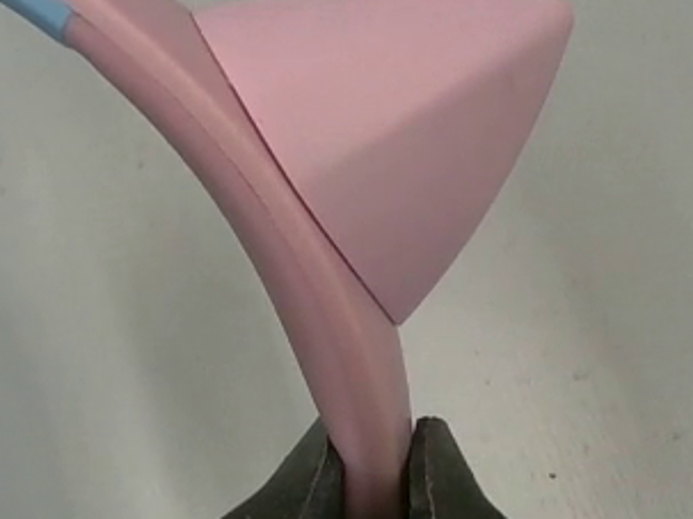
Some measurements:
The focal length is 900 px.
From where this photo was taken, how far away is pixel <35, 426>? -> approximately 39.5 cm
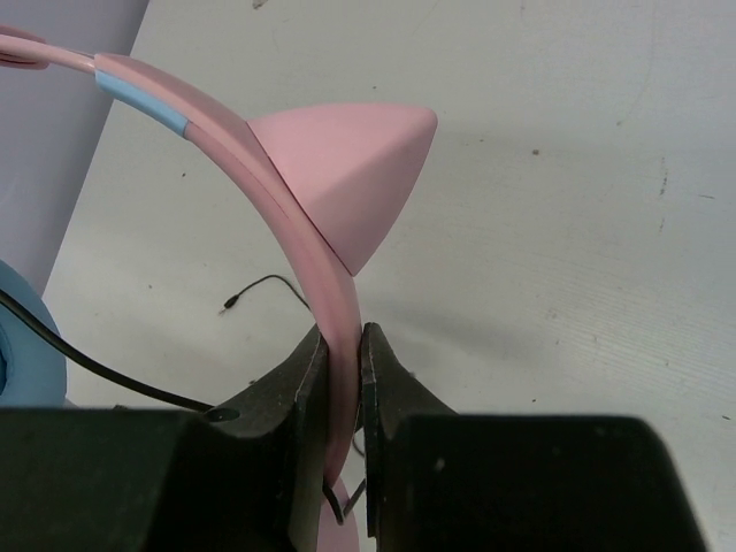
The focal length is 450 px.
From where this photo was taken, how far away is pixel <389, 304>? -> approximately 46.9 cm
